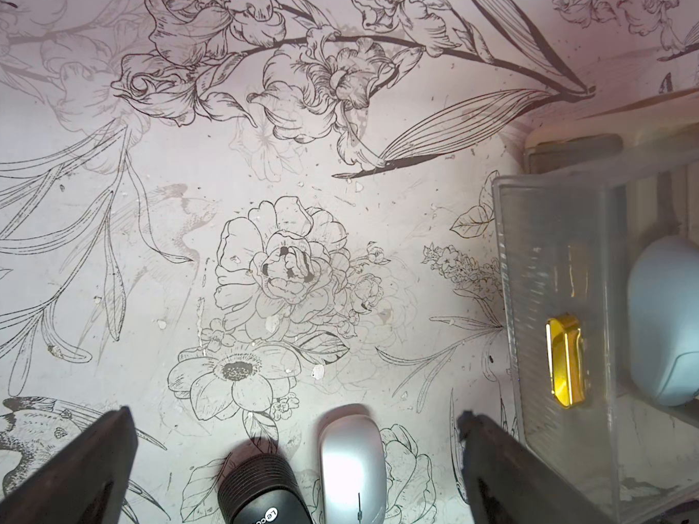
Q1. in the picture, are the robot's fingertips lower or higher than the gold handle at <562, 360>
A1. lower

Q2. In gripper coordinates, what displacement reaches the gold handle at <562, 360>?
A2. right: 14.2 cm, then down: 5.1 cm, then forward: 7.5 cm

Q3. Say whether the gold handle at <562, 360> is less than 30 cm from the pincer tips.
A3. yes

